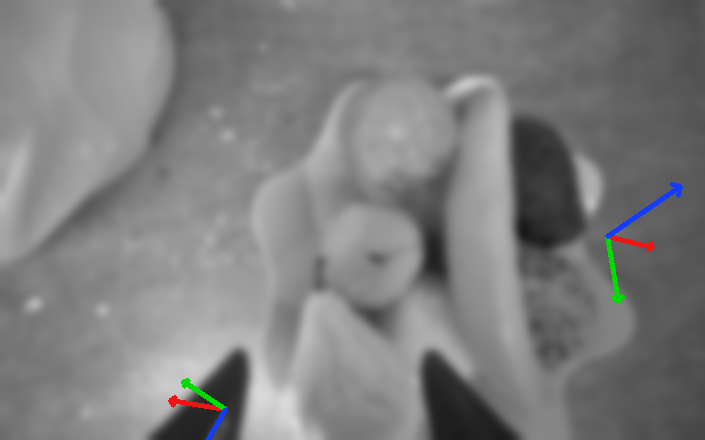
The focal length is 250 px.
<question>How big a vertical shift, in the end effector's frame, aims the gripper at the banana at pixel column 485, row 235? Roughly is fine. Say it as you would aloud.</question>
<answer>One inch up.</answer>
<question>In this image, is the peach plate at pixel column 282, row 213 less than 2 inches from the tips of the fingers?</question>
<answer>Nope.</answer>
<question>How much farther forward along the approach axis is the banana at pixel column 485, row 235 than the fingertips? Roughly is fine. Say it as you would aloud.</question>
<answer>Two inches.</answer>
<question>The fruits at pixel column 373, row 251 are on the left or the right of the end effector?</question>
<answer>Right.</answer>
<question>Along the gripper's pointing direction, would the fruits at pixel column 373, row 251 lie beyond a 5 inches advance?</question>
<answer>Nope.</answer>
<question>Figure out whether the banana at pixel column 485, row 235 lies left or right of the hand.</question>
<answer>Right.</answer>
